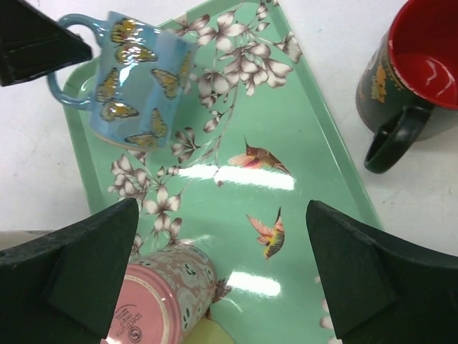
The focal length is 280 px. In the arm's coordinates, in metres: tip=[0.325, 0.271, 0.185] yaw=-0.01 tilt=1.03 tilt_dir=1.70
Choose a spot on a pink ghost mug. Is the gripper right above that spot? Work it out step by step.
Pink ghost mug: pixel (169, 286)
Spot straight below the gripper: (258, 210)
Error right in the picture ≈ -0.057 m
Error up in the picture ≈ -0.060 m
Picture right, in the arm's axes = (cos(yaw), sin(yaw)) = (cos(-0.01), sin(-0.01)) = (1.000, -0.010)
Picture up, in the arm's axes = (-sin(yaw), cos(yaw)) = (0.010, 1.000)
Move = error right × picture right + error up × picture up = -0.057 × (1.000, -0.010) + (-0.060) × (0.010, 1.000) = (-0.058, -0.059) m
Target = tip + move = (0.325, 0.271) + (-0.058, -0.059) = (0.267, 0.212) m
Length of the move = √((-0.058)² + (-0.059)²) = 0.083 m
Lined up (within 0.02 m)? 0.083 ≥ 0.02, so no
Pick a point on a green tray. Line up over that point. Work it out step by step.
Green tray: pixel (255, 92)
Spot straight below the gripper: (258, 210)
Error right in the picture ≈ -0.001 m
Error up in the picture ≈ 0.140 m
Picture right, in the arm's axes = (cos(yaw), sin(yaw)) = (cos(-0.01), sin(-0.01)) = (1.000, -0.010)
Picture up, in the arm's axes = (-sin(yaw), cos(yaw)) = (0.010, 1.000)
Move = error right × picture right + error up × picture up = -0.001 × (1.000, -0.010) + 0.140 × (0.010, 1.000) = (0.000, 0.140) m
Target = tip + move = (0.325, 0.271) + (0.000, 0.140) = (0.325, 0.411) m
Length of the move = √(0.000² + 0.140²) = 0.140 m
Lined up already (within 0.02 m)? 0.140 ≥ 0.02, so no
